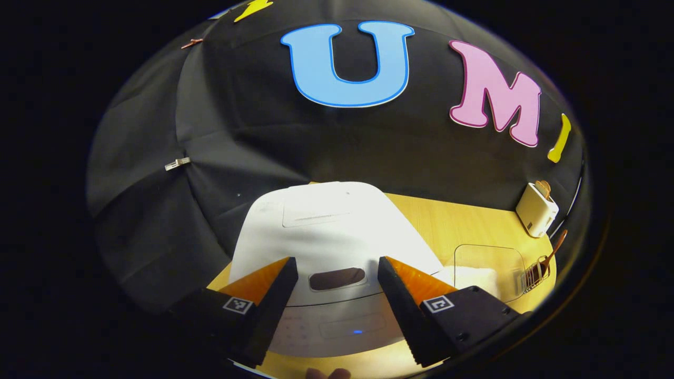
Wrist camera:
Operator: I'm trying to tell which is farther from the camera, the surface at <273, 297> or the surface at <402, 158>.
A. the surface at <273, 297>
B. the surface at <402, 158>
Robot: B.
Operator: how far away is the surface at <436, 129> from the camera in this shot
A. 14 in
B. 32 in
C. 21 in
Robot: A.
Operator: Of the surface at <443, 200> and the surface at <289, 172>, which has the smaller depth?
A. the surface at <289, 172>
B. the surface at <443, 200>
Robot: B.
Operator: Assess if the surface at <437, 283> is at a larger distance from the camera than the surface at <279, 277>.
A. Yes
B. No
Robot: B.
